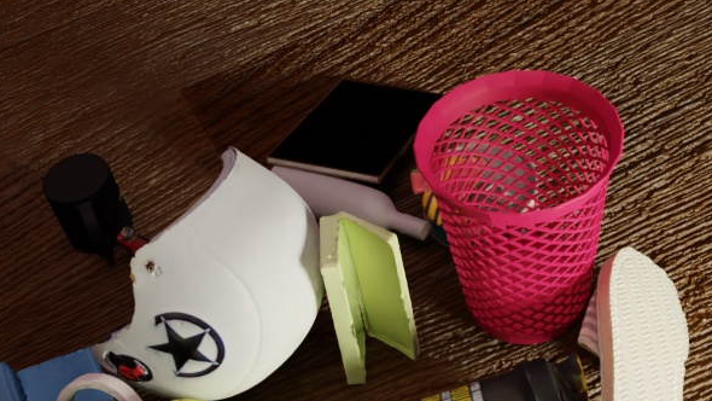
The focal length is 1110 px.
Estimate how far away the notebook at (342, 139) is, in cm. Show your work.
Endpoints: (266, 160), (439, 94)
Physical size ≈ 21.9 cm
Size in the image = √((439 − 266)² + (160 − 94)²) = 185 px
Depth = focal length × physical size / size in the image = 1110 × 21.9 / 185 = 131.4 cm
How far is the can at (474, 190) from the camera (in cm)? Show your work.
Endpoints: (421, 214), (535, 165)
Physical size ≈ 13.7 cm
Size in the image = √((535 − 421)² + (214 − 165)²) = 124 px
Depth = focal length × physical size / size in the image = 1110 × 13.7 / 124 = 122.6 cm
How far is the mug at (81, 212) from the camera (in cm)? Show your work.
Endpoints: (62, 158), (111, 258)
Physical size ≈ 12.7 cm
Size in the image = √((111 − 62)² + (258 − 158)²) = 111 px
Depth = focal length × physical size / size in the image = 1110 × 12.7 / 111 = 127.0 cm
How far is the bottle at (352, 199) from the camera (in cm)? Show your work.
Endpoints: (272, 168), (431, 232)
Physical size ≈ 19.2 cm
Size in the image = √((431 − 272)² + (232 − 168)²) = 171 px
Depth = focal length × physical size / size in the image = 1110 × 19.2 / 171 = 124.6 cm
